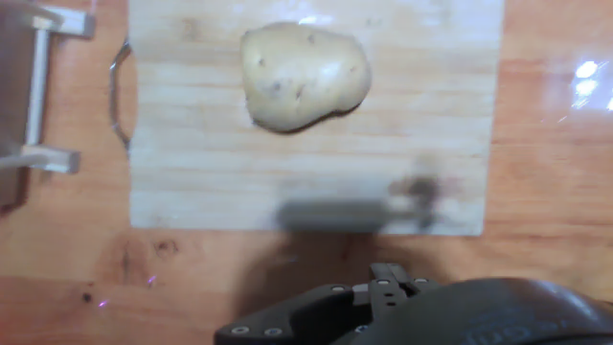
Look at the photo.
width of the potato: 99mm.
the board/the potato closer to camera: The potato.
